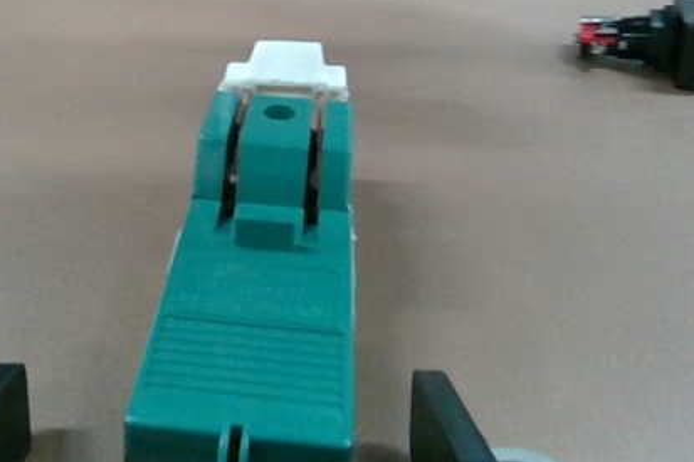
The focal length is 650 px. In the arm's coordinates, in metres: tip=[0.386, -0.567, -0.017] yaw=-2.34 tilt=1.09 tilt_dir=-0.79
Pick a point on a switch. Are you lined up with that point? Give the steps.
Switch: at (264, 304)
Going straight down, the gripper lands at: (218, 406)
Error right in the image ≈ 0.011 m
Error up in the image ≈ -0.002 m
Image right, in the arm's axes = (cos(yaw), sin(yaw)) = (cos(-2.34), sin(-2.34)) = (-0.696, -0.718)
Image up, in the arm's axes = (-sin(yaw), cos(yaw)) = (0.718, -0.696)
Move = error right × image right + error up × image up = 0.011 × (-0.696, -0.718) + (-0.002) × (0.718, -0.696) = (-0.009, -0.007) m
Goal = tip + move = (0.386, -0.567) + (-0.009, -0.007) = (0.377, -0.574) m
Distance to move = √((-0.009)² + (-0.007)²) = 0.011 m
Lined up (within 0.02 m)? 0.011 < 0.02, so yes
